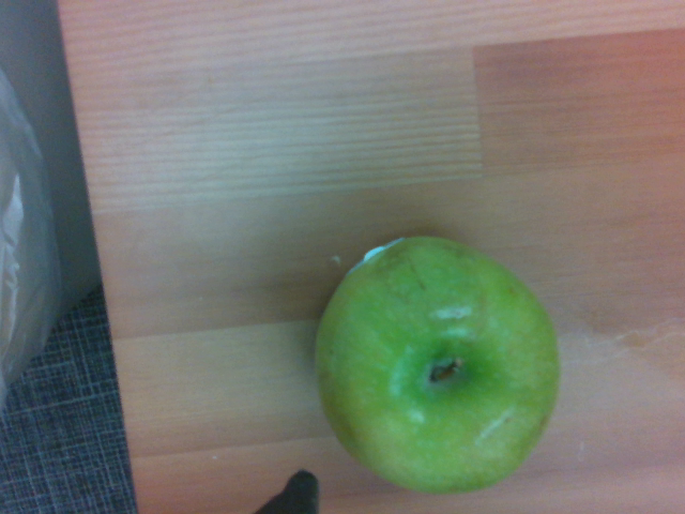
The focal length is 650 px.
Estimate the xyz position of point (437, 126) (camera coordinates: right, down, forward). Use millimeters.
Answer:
(30, -42, 208)

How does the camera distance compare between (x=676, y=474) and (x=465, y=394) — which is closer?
(x=465, y=394)

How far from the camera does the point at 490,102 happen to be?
0.21 m

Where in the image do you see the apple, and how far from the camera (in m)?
[436,363], 0.176 m

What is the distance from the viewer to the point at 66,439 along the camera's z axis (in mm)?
755

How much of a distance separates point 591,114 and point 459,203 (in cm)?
5.1

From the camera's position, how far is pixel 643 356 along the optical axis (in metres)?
0.22

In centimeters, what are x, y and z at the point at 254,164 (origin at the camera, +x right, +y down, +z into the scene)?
(-2.8, -3.0, 20.7)

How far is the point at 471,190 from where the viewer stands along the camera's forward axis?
21.1 cm

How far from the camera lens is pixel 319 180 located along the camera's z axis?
0.21 meters

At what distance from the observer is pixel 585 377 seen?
221 mm

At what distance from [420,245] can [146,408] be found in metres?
0.11

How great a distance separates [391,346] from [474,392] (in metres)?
0.03

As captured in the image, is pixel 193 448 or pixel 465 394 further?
pixel 193 448

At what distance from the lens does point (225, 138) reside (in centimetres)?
20.6

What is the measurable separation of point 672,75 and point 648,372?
9.8 cm

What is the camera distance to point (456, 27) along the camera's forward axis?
0.674ft
